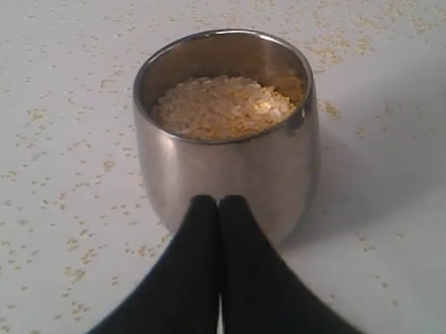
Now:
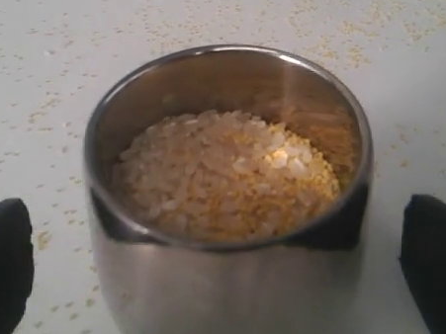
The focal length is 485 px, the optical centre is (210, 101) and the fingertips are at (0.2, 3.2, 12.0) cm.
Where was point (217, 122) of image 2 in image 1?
[225, 83]
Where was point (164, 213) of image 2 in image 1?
[182, 134]
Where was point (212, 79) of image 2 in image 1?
[223, 53]
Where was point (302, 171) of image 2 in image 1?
[278, 116]
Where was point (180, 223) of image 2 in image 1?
[191, 137]
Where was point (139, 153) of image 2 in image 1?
[171, 99]
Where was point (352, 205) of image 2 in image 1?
[294, 116]
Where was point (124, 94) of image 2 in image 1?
[161, 59]
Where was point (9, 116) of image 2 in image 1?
[86, 81]
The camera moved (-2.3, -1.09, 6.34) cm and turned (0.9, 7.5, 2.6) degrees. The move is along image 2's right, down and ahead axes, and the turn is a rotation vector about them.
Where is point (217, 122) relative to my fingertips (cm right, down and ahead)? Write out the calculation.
Same point in image 1: (225, 83)
Lens distortion: small
With the camera's turn undone = (225, 83) rotated by (-0.9, -7.5, -2.6) degrees = (161, 91)
Shift in x = 161 − 217 = -56 px
Pixels from centre = 161 − 210 = -49 px
Depth = (focal length × move right − pixels from centre × move ahead) ÷ shift = (485 × (-2.3) − (-49) × 6.34) ÷ (-56) = (-1115.5 − (-310.66)) ÷ (-56) = -804.84 ÷ (-56) = 14.4 cm
Right of the camera = (x − centre x) × depth ÷ focal length = (217 − 210) × 14.4 ÷ 485 = 0.2 cm
Down from the camera = (y − centre y) × depth ÷ focal length = (122 − 101) × 14.4 ÷ 485 = 0.6 cm
From the fingertips = (right, down, depth) − fingertips = (0.2, 0.6, 14.4) − (0.2, 3.2, 12.0) = (0.0, -2.6, 2.4) cm
Would the fingertips close on that exact spot? no
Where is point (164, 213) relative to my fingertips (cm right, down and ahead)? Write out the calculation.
Same point in image 1: (182, 134)
Lens distortion: small
With the camera's turn undone = (182, 134) rotated by (-0.9, -7.5, -2.6) degrees = (119, 145)
Shift in y = 145 − 213 = -68 px
Pixels from centre = 145 − 101 = 44 px
Depth = (focal length × move down − pixels from centre × move ahead) ÷ shift = (485 × (-1.09) − 44 × 6.34) ÷ (-68) = (-528.65 − 278.96) ÷ (-68) = -807.61 ÷ (-68) = 11.9 cm
Right of the camera = (x − centre x) × depth ÷ focal length = (164 − 210) × 11.9 ÷ 485 = -1.1 cm
Down from the camera = (y − centre y) × depth ÷ focal length = (213 − 101) × 11.9 ÷ 485 = 2.7 cm
From the fingertips = (right, down, depth) − fingertips = (-1.1, 2.7, 11.9) − (0.2, 3.2, 12.0) = (-1.3, -0.5, -0.1) cm
Would the fingertips close on that exact spot? yes
